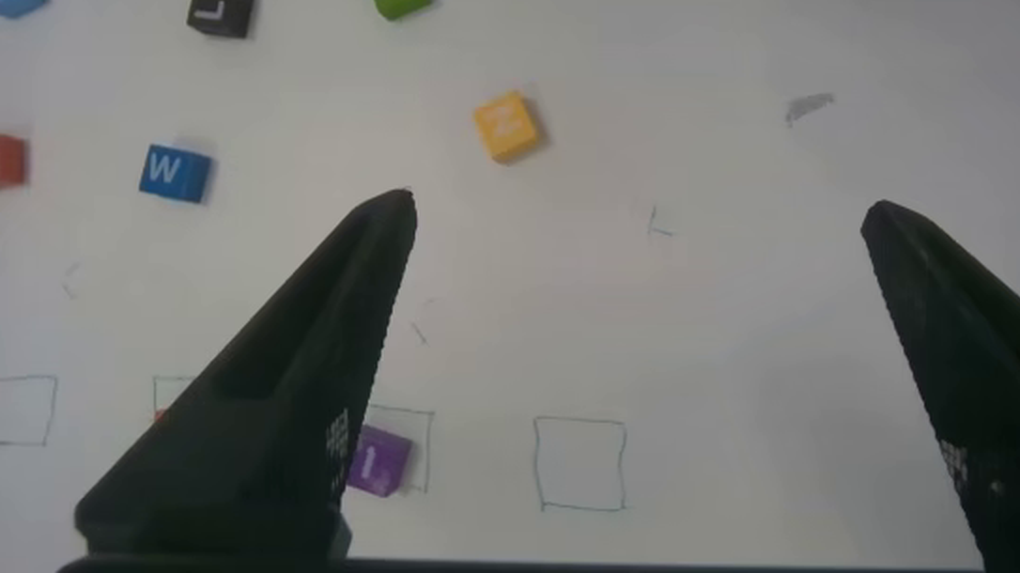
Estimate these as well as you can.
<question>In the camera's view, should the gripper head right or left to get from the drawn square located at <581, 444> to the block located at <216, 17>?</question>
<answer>Left.</answer>
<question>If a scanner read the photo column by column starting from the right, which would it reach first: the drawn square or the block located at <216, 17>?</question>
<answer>The drawn square.</answer>
